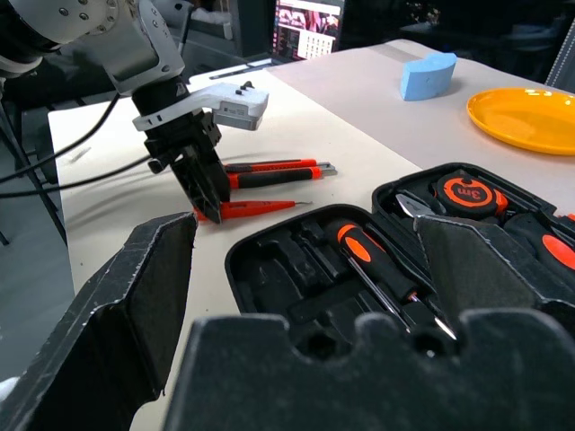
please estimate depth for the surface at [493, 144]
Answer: 0.46 m
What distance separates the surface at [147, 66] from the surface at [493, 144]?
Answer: 0.42 m
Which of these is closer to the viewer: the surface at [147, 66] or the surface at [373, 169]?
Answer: the surface at [147, 66]
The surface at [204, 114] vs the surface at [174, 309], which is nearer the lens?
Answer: the surface at [174, 309]
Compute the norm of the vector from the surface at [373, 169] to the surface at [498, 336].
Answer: 0.39 m
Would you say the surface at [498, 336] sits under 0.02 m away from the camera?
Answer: nope
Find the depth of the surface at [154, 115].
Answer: 0.29 m
